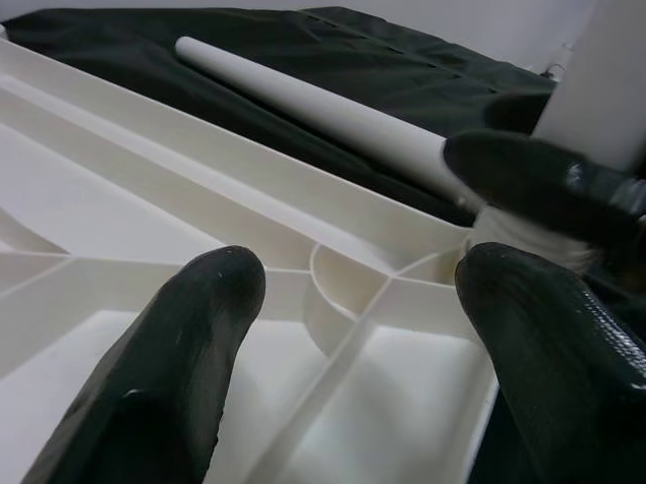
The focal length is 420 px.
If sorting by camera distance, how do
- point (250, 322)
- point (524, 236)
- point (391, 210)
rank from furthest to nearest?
point (391, 210) > point (524, 236) > point (250, 322)

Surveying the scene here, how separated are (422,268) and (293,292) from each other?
5.8 cm

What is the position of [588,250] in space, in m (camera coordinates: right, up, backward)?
(0.089, -0.003, -0.138)

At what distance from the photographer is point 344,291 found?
0.19 meters

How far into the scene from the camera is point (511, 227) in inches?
5.67

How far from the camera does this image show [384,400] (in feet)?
0.52

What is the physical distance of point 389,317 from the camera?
182 mm

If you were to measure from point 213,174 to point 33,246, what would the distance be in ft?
0.33

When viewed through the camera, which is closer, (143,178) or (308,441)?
(308,441)

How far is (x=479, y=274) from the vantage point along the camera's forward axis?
0.09 m

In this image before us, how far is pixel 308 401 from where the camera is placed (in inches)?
5.77

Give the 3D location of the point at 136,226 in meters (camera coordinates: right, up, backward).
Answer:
(-0.098, 0.008, -0.219)

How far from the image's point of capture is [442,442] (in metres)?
0.15

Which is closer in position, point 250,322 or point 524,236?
point 250,322

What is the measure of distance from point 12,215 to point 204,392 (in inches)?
7.37

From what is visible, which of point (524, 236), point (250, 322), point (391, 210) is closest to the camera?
point (250, 322)

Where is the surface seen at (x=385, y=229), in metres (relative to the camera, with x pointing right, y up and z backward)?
(0.033, 0.007, -0.222)

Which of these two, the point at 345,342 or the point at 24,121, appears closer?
the point at 345,342

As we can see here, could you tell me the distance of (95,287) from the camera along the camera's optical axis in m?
0.16

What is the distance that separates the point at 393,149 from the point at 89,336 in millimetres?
207

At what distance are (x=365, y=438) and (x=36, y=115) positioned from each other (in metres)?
0.29

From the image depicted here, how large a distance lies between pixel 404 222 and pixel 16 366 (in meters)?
0.17

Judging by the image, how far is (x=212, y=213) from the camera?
0.23 m
